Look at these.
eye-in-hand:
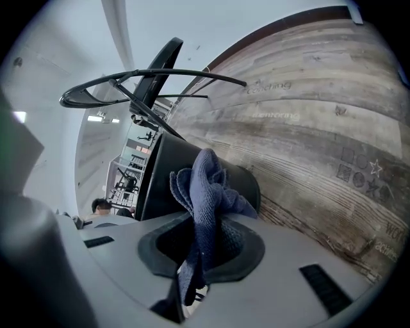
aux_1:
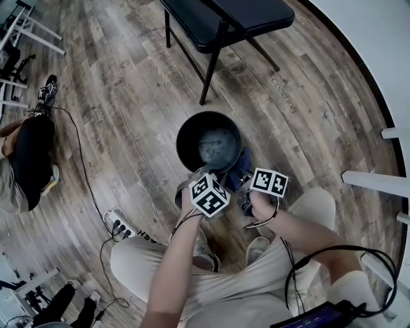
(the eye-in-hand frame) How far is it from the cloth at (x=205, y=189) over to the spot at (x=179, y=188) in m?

0.027 metres

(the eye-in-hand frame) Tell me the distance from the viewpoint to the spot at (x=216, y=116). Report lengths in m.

0.539 metres

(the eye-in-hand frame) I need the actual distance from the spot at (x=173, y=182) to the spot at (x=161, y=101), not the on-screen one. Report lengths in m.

3.629 metres

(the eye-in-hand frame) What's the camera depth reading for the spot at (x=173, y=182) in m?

0.098 metres

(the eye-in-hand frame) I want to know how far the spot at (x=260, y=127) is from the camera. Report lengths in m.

0.286 metres

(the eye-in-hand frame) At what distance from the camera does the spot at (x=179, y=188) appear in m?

0.092 metres

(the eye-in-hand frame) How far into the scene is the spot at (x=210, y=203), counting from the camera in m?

0.077 metres

